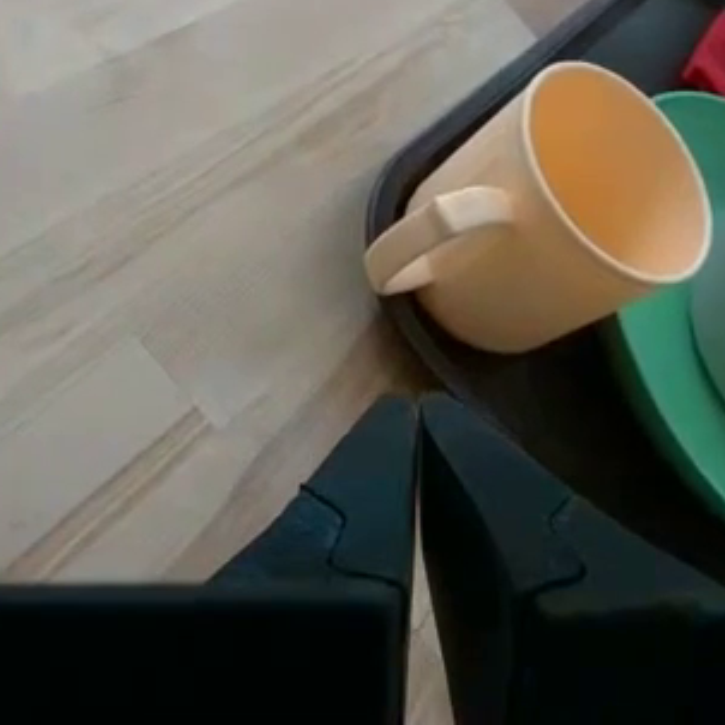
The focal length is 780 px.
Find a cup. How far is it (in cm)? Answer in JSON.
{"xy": [553, 224], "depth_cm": 25.0}
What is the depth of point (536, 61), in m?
0.40
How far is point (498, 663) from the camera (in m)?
0.07
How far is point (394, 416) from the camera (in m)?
0.10
